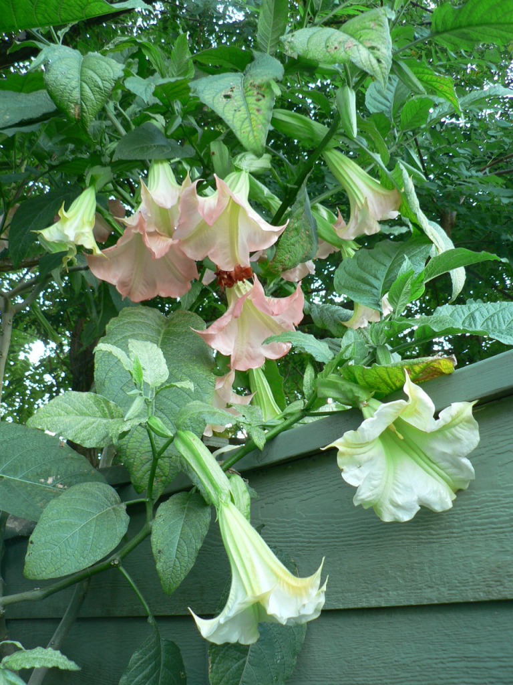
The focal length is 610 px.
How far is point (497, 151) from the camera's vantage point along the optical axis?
1.70 m

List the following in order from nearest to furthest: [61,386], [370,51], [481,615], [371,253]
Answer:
[481,615] → [370,51] → [371,253] → [61,386]

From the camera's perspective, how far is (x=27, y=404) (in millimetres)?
3211

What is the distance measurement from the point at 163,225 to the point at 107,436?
0.95 feet

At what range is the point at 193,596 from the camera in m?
0.68

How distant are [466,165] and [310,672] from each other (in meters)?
1.44

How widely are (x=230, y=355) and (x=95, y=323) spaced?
1.62 ft

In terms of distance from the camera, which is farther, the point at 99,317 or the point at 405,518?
the point at 99,317

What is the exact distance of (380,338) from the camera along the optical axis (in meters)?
0.61

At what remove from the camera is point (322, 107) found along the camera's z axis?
0.85 metres

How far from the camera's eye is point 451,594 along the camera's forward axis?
1.61ft

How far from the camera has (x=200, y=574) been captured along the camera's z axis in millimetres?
683

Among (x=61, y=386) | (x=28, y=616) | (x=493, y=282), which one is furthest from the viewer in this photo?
(x=61, y=386)

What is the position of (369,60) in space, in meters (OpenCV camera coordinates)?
(0.11, -0.26, 0.57)

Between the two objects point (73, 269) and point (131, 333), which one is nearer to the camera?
point (131, 333)

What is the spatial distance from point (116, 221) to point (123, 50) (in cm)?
27

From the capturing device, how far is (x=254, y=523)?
0.66m

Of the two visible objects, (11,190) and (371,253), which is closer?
(371,253)

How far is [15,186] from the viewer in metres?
1.19

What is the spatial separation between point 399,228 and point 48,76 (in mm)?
571

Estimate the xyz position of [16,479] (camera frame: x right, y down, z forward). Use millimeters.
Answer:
(-275, 156, 700)

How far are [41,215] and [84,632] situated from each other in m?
0.60

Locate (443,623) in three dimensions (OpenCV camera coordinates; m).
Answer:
(0.15, 0.23, 0.49)
